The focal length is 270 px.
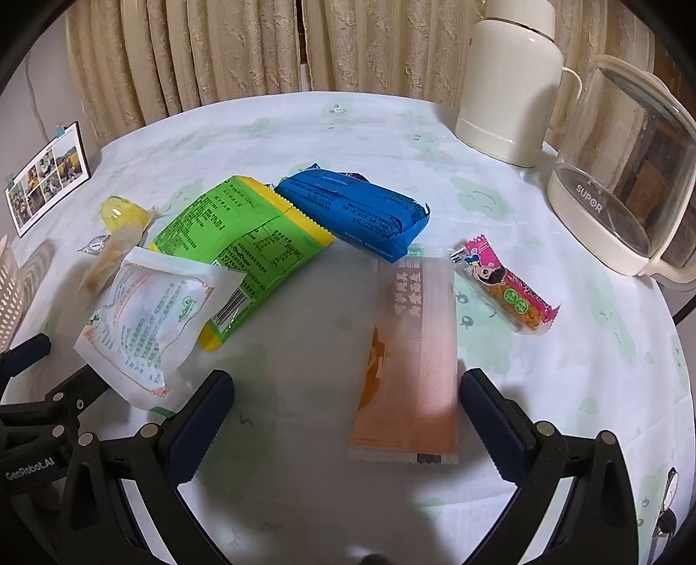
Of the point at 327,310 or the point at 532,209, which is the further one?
the point at 532,209

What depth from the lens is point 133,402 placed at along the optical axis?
86mm

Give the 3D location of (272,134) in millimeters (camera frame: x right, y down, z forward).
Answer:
(-93, -203, 283)

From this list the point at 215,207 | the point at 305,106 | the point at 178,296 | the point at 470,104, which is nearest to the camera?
the point at 178,296

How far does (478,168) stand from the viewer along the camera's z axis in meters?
0.23

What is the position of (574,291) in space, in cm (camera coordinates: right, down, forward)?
(16.1, -0.3, 13.7)

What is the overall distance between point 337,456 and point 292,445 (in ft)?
0.06

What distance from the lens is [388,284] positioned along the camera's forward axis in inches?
5.45

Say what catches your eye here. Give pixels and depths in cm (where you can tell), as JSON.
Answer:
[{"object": "green packet", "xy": [244, 243], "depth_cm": 13.3}, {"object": "cream thermos", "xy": [509, 82]}, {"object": "orange-pink bar packet", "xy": [413, 352], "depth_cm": 11.2}, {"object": "glass kettle", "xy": [627, 174]}, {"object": "small pink bar", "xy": [507, 284], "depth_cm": 12.5}, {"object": "blue packet", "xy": [357, 213], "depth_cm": 14.2}]

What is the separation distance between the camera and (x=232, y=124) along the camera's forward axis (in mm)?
326

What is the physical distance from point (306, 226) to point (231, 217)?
0.04 m

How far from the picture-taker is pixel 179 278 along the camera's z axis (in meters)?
0.12

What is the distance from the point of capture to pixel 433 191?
0.20m

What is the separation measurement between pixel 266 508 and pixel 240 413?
1.72 inches

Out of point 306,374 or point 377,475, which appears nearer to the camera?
point 377,475

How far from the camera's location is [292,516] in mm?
77

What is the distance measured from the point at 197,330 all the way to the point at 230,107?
41.0 cm

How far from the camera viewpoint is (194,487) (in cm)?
8.0
